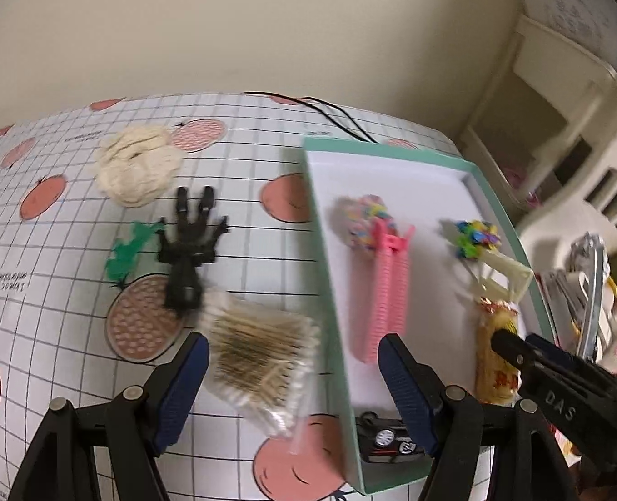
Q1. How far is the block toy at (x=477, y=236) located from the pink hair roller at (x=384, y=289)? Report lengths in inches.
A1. Roughly 4.7 inches

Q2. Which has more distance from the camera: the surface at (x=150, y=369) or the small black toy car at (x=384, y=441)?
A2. The surface at (x=150, y=369)

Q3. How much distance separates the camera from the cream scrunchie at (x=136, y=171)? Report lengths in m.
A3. Roughly 0.196 meters

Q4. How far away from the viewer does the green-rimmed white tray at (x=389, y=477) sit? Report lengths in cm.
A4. Roughly 13.3 centimeters

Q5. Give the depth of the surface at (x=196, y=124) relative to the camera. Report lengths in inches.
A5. Roughly 11.6 inches

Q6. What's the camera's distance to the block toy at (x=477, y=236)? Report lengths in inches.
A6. Roughly 8.8 inches

